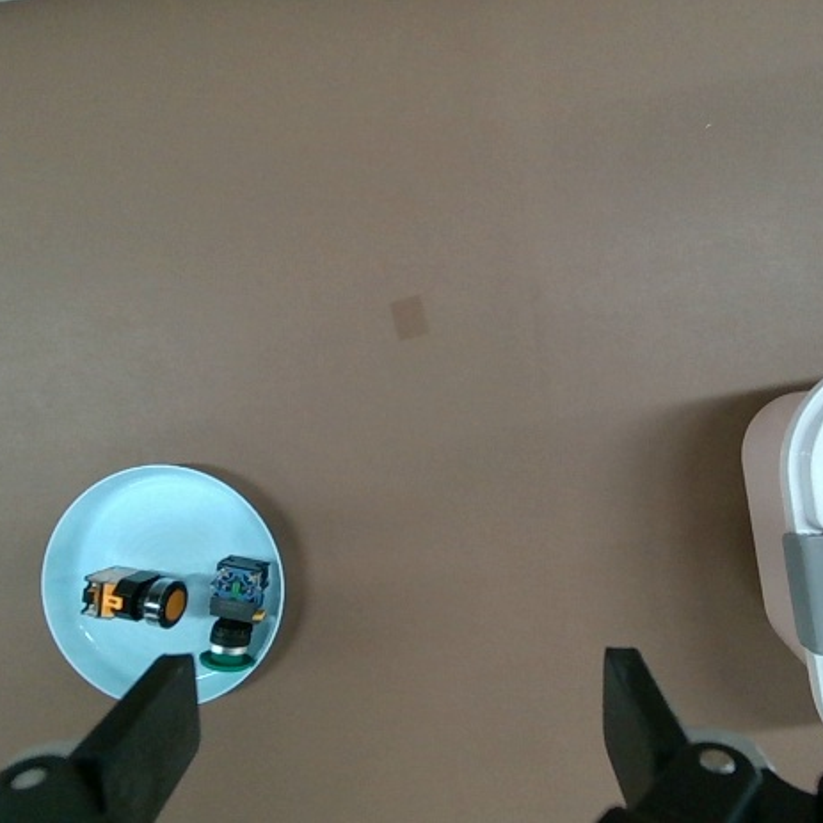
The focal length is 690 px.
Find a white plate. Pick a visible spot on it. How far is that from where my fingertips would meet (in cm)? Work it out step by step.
Where the fingertips would meet: at (404, 664), depth ≈ 16.4 cm
White plate: at (167, 519), depth ≈ 52.8 cm
Ahead = object depth - fingertip depth = 52.8 - 16.4 = 36.4 cm
Right of the fingertips ≈ -20.5 cm
Down from the fingertips ≈ 2.7 cm
Distance = sqrt(ahead^2 + right^2 + down^2) = sqrt(36.4^2 + (-20.5)^2 + 2.7^2) = 41.9 cm
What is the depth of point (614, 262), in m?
0.512
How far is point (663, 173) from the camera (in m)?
0.509
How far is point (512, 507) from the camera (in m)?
0.520
